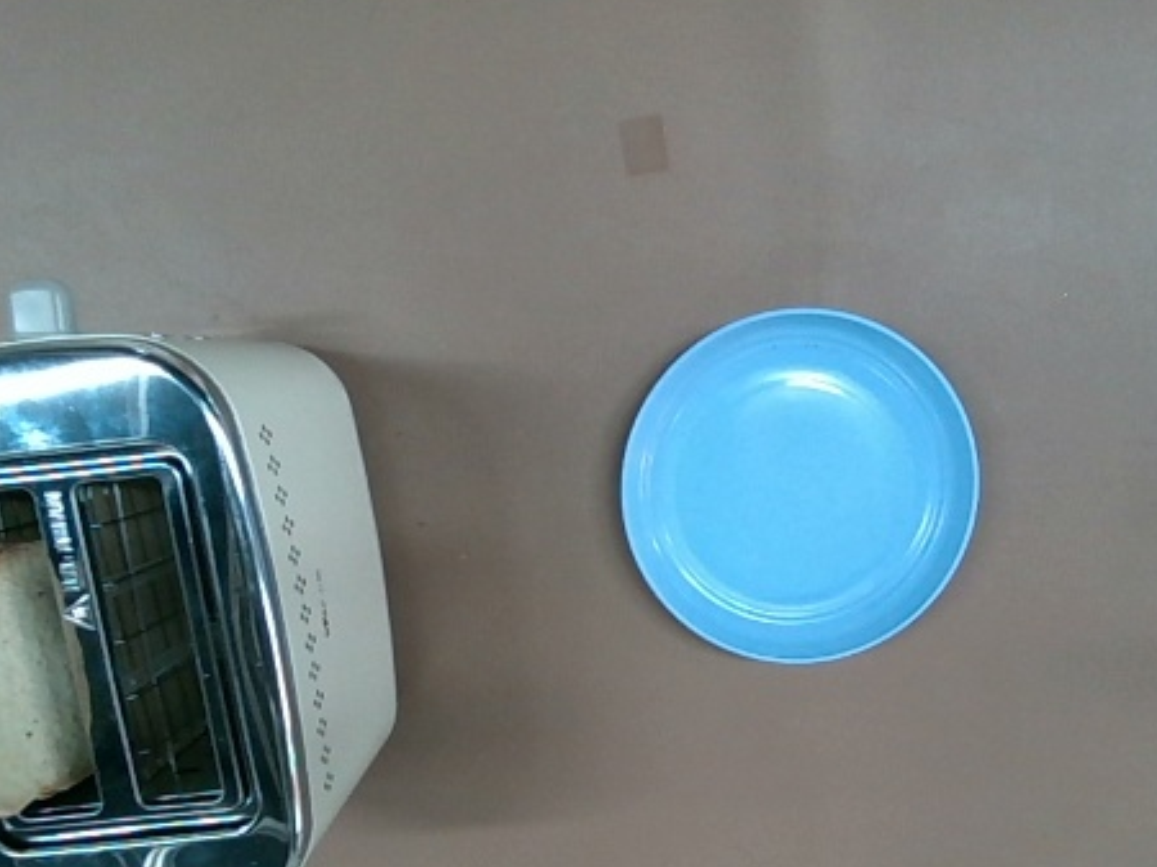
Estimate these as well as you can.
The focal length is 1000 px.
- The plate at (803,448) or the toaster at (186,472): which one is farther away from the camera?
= plate
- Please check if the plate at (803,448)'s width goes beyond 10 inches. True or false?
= false
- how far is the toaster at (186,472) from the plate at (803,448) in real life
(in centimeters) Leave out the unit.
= 32.1
